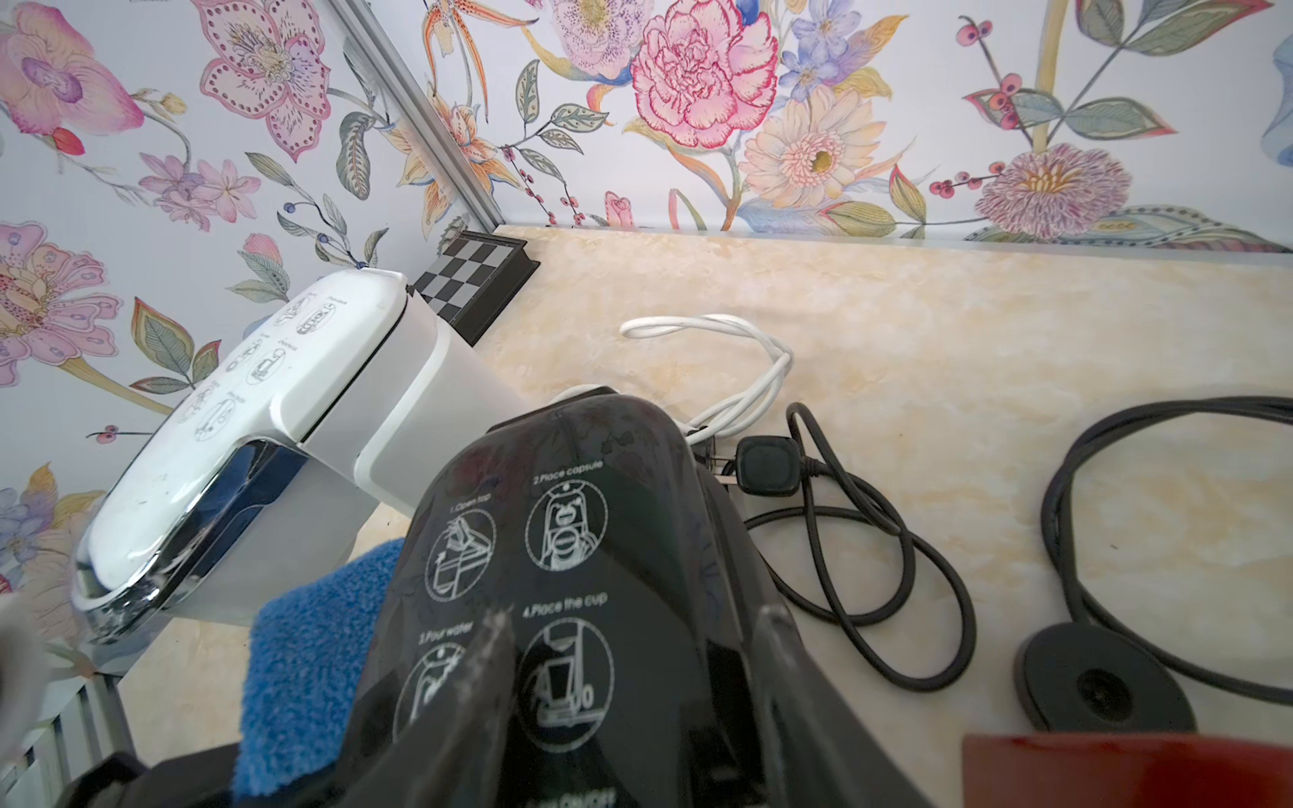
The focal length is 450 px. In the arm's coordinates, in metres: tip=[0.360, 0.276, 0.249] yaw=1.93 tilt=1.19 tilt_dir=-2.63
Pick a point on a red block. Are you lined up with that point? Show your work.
Red block: pixel (1126, 769)
Where the gripper would land if lowered vertically: (634, 645)
Error right in the image ~ 0.108 m
Error up in the image ~ -0.017 m
Image right, in the arm's axes = (cos(yaw), sin(yaw)) = (cos(1.93), sin(1.93)) = (-0.352, 0.936)
Image up, in the arm's axes = (-sin(yaw), cos(yaw)) = (-0.936, -0.352)
Move = error right * image right + error up * image up = 0.108 * (-0.352, 0.936) + (-0.017) * (-0.936, -0.352) = (-0.022, 0.107) m
Goal = tip + move = (0.360, 0.276) + (-0.022, 0.107) = (0.338, 0.383) m
Distance to move = sqrt((-0.022)**2 + 0.107**2) = 0.109 m
Lined up (within 0.02 m)? 0.109 >= 0.02, so no
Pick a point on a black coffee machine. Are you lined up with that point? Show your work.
Black coffee machine: pixel (574, 560)
Where the gripper would land if lowered vertically: (634, 645)
Error right in the image ~ -0.011 m
Error up in the image ~ 0.015 m
Image right, in the arm's axes = (cos(yaw), sin(yaw)) = (cos(1.93), sin(1.93)) = (-0.352, 0.936)
Image up, in the arm's axes = (-sin(yaw), cos(yaw)) = (-0.936, -0.352)
Move = error right * image right + error up * image up = -0.011 * (-0.352, 0.936) + 0.015 * (-0.936, -0.352) = (-0.010, -0.016) m
Goal = tip + move = (0.360, 0.276) + (-0.010, -0.016) = (0.350, 0.260) m
Distance to move = sqrt((-0.010)**2 + (-0.016)**2) = 0.019 m
Lined up (within 0.02 m)? 0.019 < 0.02, so yes
